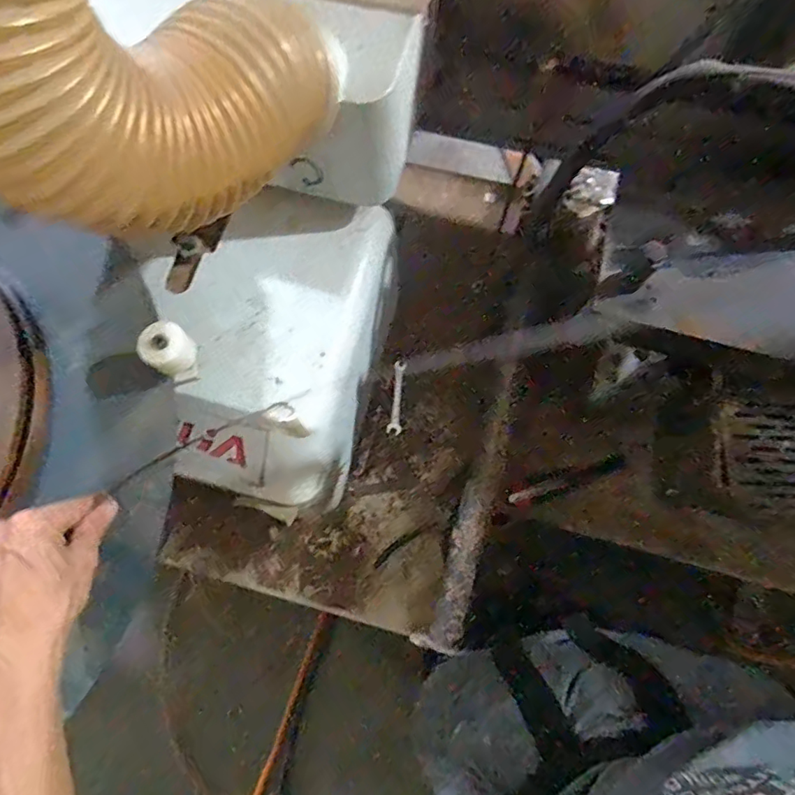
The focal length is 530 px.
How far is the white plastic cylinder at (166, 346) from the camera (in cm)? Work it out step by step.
Edge pixels: (135, 349), (197, 349)
Real size across the view ≈ 5.4 cm
Apparent size = 197 - 135 = 62 px
Distance = focal length * real size / apparent size = 530 * 5.4 / 62 = 46.2 cm
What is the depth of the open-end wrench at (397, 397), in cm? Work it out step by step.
Edge pixels: (402, 360), (393, 435)
Real size across the view ≈ 11.7 cm
Apparent size = sqrt((402 - 393)^2 + (435 - 360)^2) = 76 px
Distance = focal length * real size / apparent size = 530 * 11.7 / 76 = 81.6 cm
